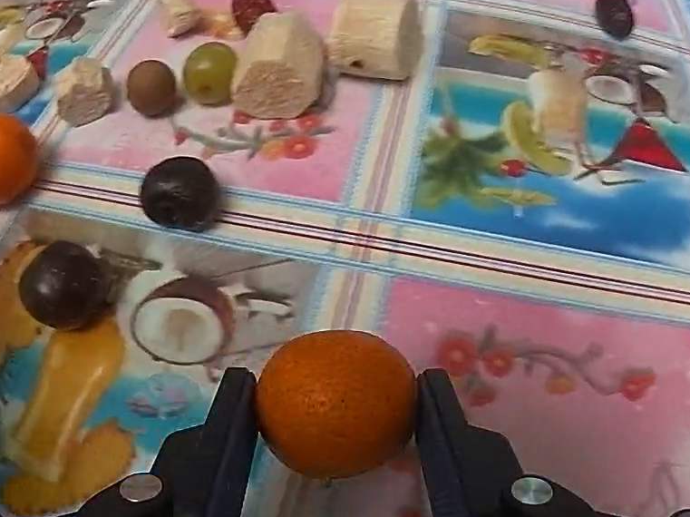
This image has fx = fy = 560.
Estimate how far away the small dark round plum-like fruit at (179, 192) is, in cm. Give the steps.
Real size ≈ 2.3 cm
Endpoints: (179, 156), (179, 229)
Apparent size = 229 − 156 = 73 px
Distance from the camera = focal length × real size ÷ apparent size = 560 × 2.3 ÷ 73 = 17.6 cm
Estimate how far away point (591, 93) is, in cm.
21.3
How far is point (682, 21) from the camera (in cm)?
24.7
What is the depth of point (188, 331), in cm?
16.2
